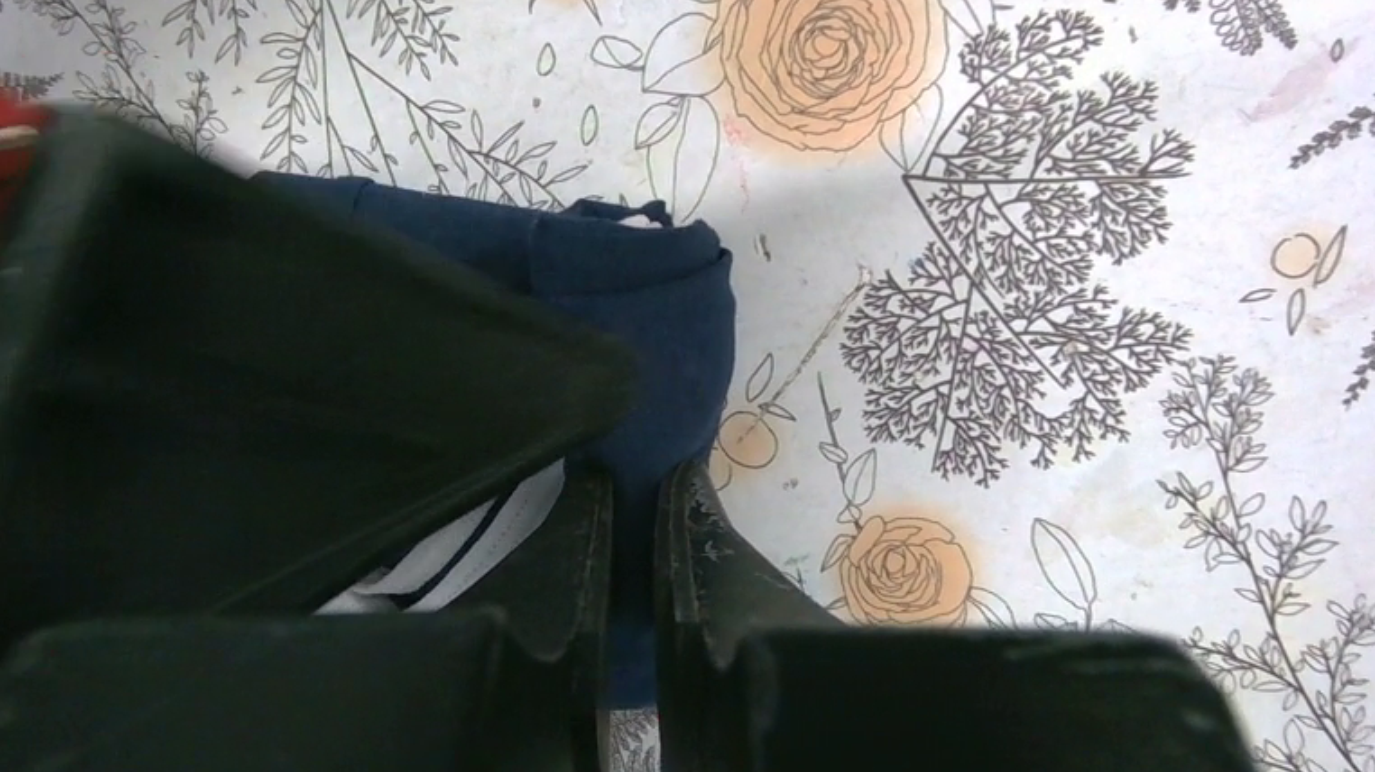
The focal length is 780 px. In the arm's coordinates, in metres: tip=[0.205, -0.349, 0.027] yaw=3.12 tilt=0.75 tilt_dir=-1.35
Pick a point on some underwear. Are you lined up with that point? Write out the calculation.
Underwear: pixel (668, 321)
Going straight down, the gripper lands at: (666, 460)
Offset right in the picture ≈ 0.006 m
Offset up in the picture ≈ 0.032 m
Picture right, in the arm's axes = (cos(yaw), sin(yaw)) = (cos(3.12), sin(3.12)) = (-1.000, 0.022)
Picture up, in the arm's axes = (-sin(yaw), cos(yaw)) = (-0.022, -1.000)
Move = offset right × picture right + offset up × picture up = 0.006 × (-1.000, 0.022) + 0.032 × (-0.022, -1.000) = (-0.007, -0.032) m
Target = tip + move = (0.205, -0.349) + (-0.007, -0.032) = (0.198, -0.381) m
Distance to move = √((-0.007)² + (-0.032)²) = 0.033 m
Lined up (within 0.02 m)? 0.033 ≥ 0.02, so no
